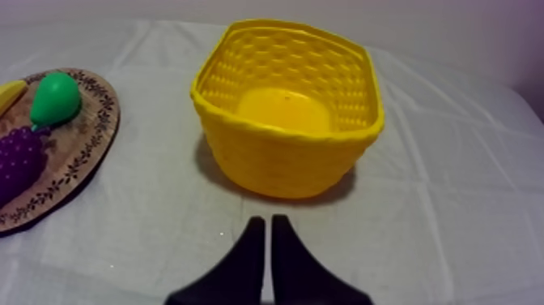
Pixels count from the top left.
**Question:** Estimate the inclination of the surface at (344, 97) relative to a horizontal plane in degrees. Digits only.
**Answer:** 76

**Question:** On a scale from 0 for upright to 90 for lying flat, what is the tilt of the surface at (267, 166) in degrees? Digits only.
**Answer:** 5

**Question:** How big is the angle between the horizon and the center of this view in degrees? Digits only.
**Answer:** 46

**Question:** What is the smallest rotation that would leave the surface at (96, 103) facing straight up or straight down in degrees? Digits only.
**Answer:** 8

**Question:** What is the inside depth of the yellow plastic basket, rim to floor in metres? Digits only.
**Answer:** 0.10

